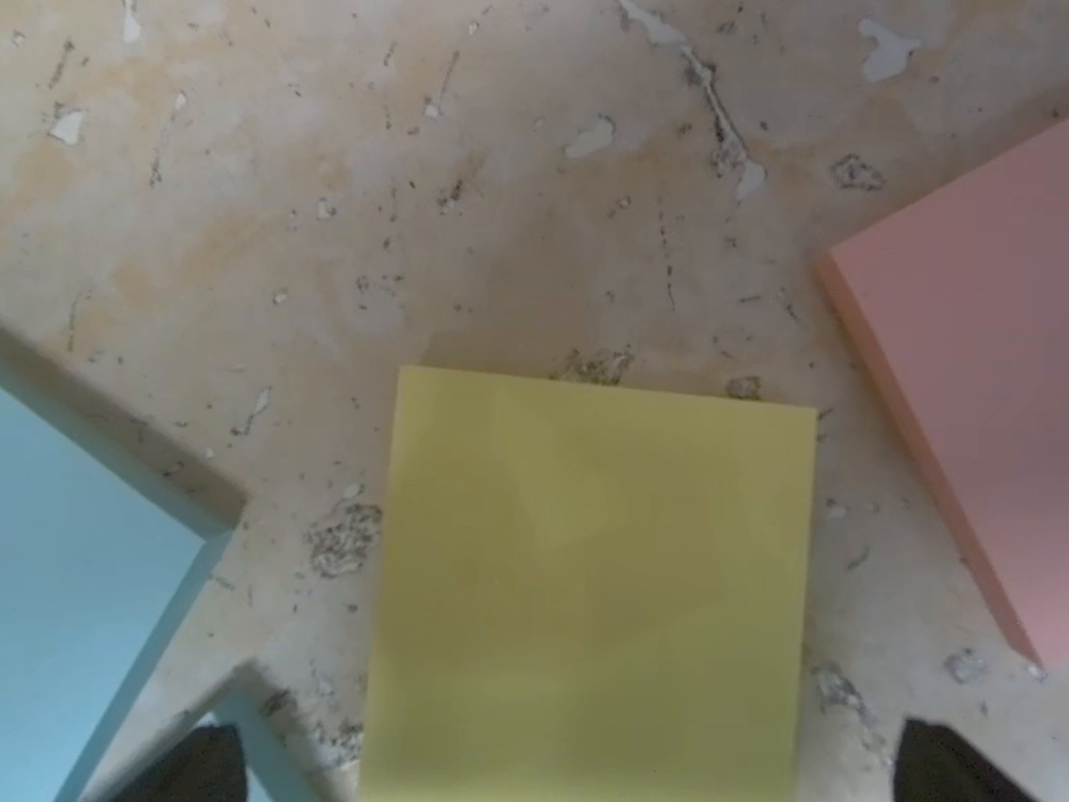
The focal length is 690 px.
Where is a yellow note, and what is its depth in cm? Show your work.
Position in the image: (590, 615)
Endpoints: (379, 599), (799, 642)
Size in the image = √((799 − 379)² + (642 − 599)²) = 422 px
True size ≈ 7.0 cm
Depth = focal length × true size ÷ size in the image = 690 × 7.0 ÷ 422 = 11.4 cm
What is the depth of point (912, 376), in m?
0.120
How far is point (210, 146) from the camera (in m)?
0.140
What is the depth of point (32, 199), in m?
0.143
